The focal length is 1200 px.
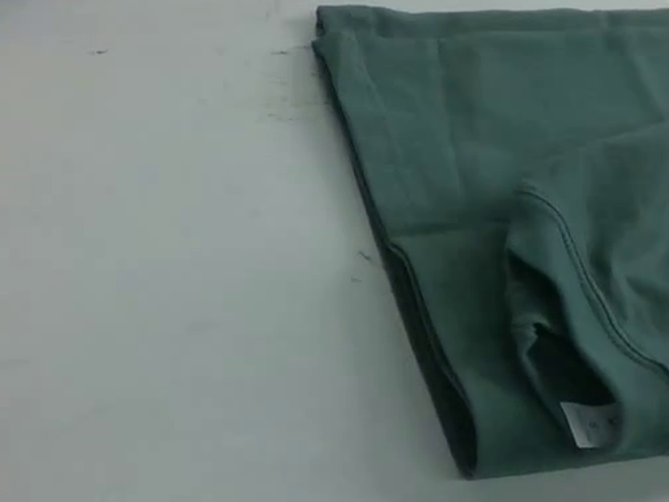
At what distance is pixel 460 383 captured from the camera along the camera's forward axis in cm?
40.5

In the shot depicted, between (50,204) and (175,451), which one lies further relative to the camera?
(50,204)

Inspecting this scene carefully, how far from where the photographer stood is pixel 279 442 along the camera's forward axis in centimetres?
40.8

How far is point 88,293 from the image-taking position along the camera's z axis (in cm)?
44.0

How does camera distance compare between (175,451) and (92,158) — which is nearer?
(175,451)

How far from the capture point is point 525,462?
39.8 cm

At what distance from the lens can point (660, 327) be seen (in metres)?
0.423

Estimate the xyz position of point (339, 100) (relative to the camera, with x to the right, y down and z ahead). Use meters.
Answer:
(0.002, -0.063, 0.514)

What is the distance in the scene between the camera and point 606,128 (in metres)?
0.532

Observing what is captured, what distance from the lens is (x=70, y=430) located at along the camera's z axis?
401mm

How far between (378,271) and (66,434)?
5.35 inches

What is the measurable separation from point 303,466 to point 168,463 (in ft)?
0.147

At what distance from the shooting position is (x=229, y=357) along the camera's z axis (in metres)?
0.429

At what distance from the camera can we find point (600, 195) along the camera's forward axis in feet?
1.477

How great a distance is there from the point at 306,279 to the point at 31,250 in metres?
0.102

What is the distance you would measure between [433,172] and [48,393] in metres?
0.181

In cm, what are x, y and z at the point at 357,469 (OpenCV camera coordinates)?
(0.8, 7.4, 40.6)

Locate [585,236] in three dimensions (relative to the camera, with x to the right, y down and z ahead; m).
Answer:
(0.092, -0.005, 0.439)

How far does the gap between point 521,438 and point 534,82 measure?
204mm

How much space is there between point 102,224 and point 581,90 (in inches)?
8.89
